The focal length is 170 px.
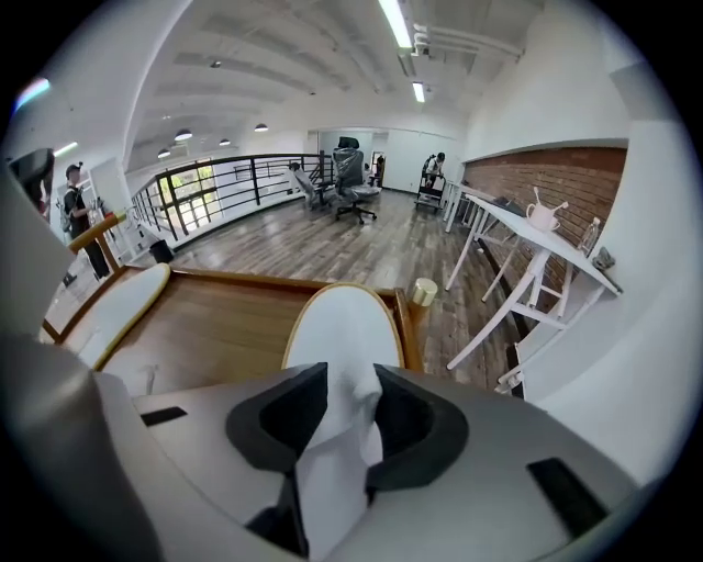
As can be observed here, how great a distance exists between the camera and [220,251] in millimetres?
1590

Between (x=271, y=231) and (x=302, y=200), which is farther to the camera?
(x=302, y=200)

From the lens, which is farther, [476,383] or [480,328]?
[480,328]

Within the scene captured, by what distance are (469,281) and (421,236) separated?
99.2cm

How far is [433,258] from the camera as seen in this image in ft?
5.51

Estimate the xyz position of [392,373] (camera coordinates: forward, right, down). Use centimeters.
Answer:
(7.2, 2.2, 4.2)

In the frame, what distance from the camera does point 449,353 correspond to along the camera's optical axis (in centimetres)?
83.2

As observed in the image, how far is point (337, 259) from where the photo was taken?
1.54 meters

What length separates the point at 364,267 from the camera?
4.795 ft

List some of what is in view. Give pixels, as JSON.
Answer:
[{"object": "tray", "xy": [221, 319]}]

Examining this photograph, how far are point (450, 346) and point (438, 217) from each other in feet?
10.15

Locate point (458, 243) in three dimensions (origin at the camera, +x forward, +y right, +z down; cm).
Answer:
(209.8, 161.1, -61.2)

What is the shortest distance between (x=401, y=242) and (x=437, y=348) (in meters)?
1.41

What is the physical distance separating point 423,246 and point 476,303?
0.98 m

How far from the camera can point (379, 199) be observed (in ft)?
12.66

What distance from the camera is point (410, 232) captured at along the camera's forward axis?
7.303 feet

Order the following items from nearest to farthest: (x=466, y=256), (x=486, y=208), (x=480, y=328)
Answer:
(x=486, y=208), (x=480, y=328), (x=466, y=256)

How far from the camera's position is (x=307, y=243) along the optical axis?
1771 mm
